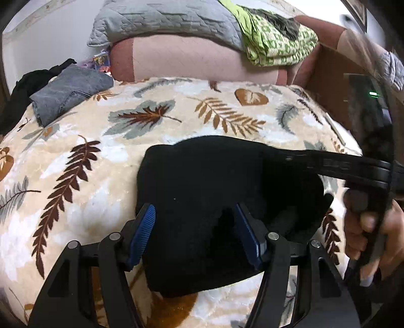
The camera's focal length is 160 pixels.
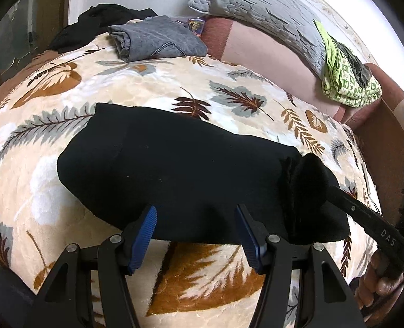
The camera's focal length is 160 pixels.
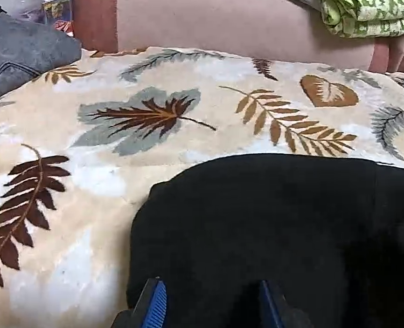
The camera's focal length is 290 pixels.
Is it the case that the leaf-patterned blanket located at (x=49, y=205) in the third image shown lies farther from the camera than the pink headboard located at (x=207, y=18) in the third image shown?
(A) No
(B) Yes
A
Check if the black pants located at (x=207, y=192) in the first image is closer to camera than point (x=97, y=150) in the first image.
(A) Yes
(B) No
A
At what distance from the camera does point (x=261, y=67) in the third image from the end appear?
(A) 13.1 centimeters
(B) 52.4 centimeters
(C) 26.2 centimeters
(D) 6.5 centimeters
B
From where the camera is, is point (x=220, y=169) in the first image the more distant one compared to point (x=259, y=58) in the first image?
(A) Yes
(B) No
B
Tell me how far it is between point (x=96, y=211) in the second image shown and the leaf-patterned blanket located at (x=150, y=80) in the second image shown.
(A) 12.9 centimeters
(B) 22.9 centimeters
B
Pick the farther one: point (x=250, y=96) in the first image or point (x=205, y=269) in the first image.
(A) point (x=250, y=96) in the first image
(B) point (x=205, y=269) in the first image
A
